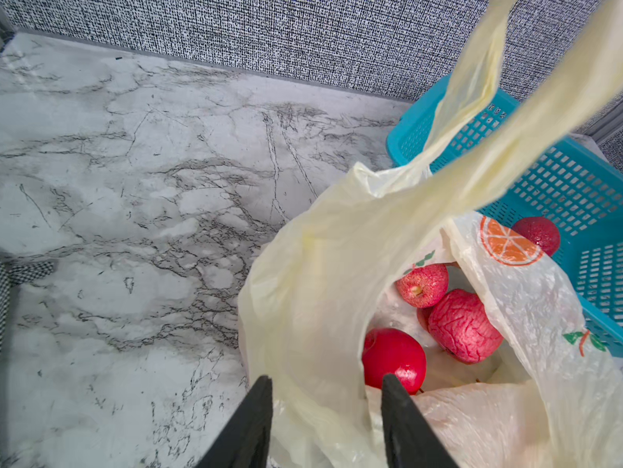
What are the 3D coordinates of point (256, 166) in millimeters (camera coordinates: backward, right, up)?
(-350, -71, 83)

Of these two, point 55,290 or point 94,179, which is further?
point 94,179

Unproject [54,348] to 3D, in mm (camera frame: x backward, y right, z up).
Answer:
(-224, -211, -88)

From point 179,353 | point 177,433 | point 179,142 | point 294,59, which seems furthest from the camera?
point 294,59

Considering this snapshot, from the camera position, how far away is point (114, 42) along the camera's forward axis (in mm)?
419

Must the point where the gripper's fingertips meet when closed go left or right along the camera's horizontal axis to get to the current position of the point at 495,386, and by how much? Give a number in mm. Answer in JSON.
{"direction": "right", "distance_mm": 136}

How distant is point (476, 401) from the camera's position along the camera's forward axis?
177 mm

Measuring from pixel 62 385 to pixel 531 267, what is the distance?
39.1cm

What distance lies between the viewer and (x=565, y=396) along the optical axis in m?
0.18

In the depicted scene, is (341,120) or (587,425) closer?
(587,425)

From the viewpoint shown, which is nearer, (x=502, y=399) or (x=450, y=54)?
(x=502, y=399)

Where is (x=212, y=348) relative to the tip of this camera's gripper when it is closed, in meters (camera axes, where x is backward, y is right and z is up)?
(-0.151, -0.096, -0.047)

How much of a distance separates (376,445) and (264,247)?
21.6cm

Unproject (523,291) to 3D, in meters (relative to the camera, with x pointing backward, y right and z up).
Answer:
(-0.205, 0.174, -0.044)

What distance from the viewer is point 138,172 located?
1.021 feet

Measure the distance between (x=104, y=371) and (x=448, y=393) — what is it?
0.892 feet

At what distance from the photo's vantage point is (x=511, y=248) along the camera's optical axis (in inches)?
8.45

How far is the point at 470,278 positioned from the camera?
21.0 cm

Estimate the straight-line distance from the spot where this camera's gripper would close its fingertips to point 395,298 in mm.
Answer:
205

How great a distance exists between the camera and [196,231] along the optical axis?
29.3cm

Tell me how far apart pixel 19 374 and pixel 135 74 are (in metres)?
0.35

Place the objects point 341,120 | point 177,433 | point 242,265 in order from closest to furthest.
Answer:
point 177,433 < point 242,265 < point 341,120

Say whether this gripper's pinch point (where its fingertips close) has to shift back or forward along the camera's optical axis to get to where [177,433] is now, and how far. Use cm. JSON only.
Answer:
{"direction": "forward", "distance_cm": 11.9}

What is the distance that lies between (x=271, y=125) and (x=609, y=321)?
0.45 m

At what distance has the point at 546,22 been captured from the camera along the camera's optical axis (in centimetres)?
44.5

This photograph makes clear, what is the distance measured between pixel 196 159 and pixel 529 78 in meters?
0.66

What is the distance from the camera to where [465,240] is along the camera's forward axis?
0.680 ft
